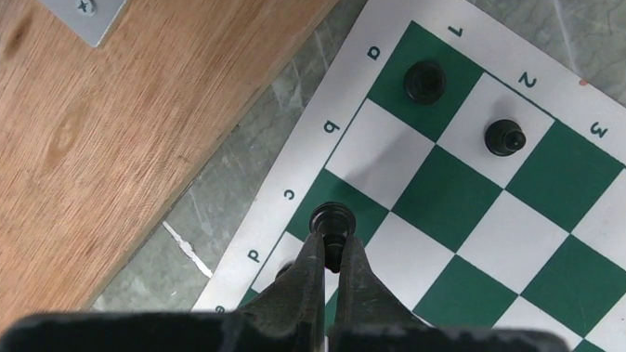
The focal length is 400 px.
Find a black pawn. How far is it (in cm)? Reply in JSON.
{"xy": [503, 137], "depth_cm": 16.6}
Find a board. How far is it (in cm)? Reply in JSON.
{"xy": [578, 238], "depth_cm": 18.1}
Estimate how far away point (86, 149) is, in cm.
18.5
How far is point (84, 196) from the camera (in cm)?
19.1
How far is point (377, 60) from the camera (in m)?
0.173
